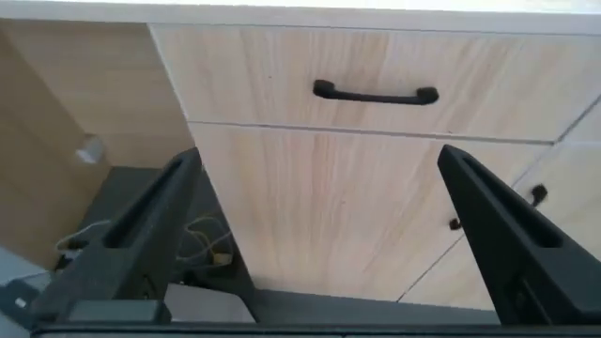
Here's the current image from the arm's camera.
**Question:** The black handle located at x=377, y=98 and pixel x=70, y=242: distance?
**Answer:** 1252 millimeters

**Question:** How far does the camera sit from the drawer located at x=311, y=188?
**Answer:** 540 millimeters

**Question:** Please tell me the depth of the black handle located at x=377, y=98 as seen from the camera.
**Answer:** 336 millimeters

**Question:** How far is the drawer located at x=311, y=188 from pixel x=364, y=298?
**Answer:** 613 millimeters

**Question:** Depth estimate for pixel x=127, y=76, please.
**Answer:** 878 millimeters

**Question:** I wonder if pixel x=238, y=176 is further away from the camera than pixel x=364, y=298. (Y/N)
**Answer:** N

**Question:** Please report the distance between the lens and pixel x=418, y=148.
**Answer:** 429 millimeters

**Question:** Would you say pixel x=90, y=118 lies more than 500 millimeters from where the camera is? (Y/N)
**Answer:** Y

